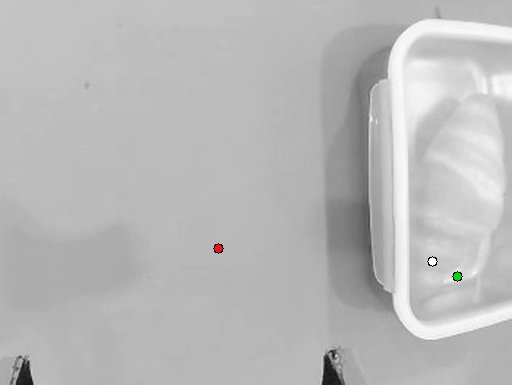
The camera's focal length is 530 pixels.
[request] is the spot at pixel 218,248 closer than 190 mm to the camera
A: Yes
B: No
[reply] B
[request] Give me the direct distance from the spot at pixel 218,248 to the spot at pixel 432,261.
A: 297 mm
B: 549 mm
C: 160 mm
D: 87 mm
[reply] C
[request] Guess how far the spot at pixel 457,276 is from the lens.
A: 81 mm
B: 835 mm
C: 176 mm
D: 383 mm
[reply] D
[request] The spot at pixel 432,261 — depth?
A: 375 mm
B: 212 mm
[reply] A
